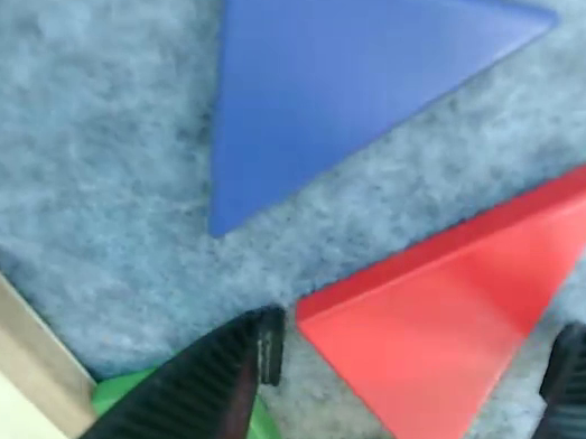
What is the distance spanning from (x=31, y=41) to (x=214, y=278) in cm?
5.4

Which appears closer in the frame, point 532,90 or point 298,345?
point 532,90

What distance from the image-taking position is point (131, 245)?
10.3cm

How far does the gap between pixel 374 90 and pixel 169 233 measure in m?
0.050

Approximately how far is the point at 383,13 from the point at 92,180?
60 millimetres

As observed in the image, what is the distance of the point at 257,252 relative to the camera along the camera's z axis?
0.103 meters

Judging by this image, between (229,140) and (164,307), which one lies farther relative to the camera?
(164,307)

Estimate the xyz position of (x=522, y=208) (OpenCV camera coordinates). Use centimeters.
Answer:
(4.2, -0.2, 9.0)

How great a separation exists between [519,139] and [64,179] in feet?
0.272

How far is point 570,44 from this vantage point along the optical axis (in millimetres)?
80

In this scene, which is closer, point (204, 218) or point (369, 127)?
point (369, 127)

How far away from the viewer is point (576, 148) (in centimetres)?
9.0

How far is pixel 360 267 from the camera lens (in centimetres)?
10.5

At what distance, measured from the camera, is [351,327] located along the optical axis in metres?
0.105

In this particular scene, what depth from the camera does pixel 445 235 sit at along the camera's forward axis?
97mm

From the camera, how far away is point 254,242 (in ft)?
0.334

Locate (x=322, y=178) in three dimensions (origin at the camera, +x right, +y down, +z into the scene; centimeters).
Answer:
(0.5, -0.8, 9.4)

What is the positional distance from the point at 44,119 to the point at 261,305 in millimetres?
56

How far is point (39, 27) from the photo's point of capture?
80 mm

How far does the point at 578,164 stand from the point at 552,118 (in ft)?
0.037

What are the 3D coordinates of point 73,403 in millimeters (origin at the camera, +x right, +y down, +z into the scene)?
(-50, 42, 117)
